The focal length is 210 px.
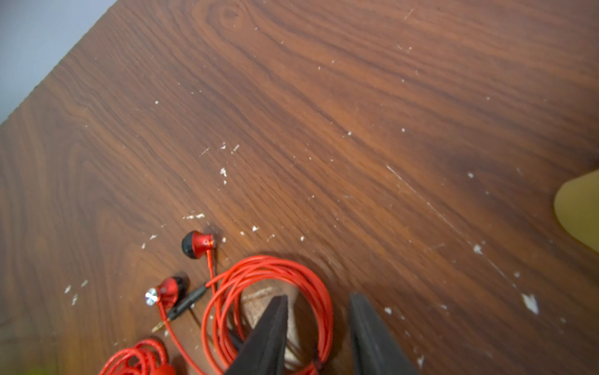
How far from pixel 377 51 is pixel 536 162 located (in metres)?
0.108

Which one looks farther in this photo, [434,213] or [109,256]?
[109,256]

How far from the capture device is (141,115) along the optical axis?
0.183 m

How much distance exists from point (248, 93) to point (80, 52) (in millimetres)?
257

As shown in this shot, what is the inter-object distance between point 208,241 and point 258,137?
0.228 feet

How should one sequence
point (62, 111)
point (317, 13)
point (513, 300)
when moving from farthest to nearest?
point (62, 111) → point (317, 13) → point (513, 300)

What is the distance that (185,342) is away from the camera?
4.46 inches

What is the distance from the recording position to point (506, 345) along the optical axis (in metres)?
0.083

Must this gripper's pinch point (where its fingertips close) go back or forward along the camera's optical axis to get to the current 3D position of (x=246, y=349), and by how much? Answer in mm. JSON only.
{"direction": "back", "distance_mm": 28}

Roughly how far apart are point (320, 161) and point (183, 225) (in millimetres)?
97

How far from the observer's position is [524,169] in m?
0.101

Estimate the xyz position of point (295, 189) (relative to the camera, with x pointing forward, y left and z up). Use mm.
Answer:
(126, 8, 0)

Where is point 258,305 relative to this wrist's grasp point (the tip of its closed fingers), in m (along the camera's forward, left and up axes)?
(0.015, 0.027, -0.006)

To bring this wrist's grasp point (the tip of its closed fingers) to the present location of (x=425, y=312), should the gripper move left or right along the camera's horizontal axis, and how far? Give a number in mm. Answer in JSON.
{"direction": "right", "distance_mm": 50}

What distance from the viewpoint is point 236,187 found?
136mm

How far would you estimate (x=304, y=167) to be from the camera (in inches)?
5.07

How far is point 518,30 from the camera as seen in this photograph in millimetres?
125

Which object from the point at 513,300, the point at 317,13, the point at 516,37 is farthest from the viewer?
the point at 317,13

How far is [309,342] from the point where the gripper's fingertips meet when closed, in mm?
17

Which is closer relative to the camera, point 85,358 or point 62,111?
point 85,358

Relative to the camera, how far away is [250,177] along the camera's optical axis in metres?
0.136

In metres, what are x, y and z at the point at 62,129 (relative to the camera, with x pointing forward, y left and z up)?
(0.208, 0.246, 0.055)

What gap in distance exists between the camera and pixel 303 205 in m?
0.121

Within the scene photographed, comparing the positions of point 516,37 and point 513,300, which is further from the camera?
point 516,37

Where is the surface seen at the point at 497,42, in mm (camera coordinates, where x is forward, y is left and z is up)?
(126, -113, 82)

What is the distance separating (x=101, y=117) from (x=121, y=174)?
0.077 metres

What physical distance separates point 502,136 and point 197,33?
25.4 centimetres
